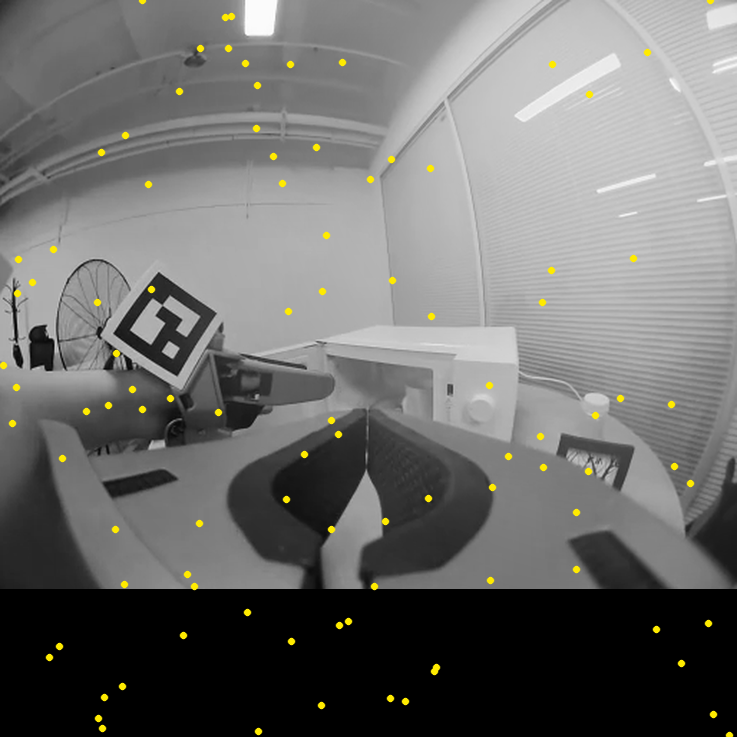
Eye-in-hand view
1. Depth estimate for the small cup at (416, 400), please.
17.2 in
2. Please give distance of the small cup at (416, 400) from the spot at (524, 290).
31.2 in
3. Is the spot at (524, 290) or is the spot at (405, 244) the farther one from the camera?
the spot at (405, 244)
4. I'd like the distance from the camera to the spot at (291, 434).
3.0 in
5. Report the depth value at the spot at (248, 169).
76.1 in
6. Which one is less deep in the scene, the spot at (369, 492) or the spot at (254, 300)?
the spot at (369, 492)
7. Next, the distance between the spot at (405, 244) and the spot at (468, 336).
57.0 in
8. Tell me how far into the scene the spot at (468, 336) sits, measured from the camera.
18.1 in
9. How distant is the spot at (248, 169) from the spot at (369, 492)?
104.0 in
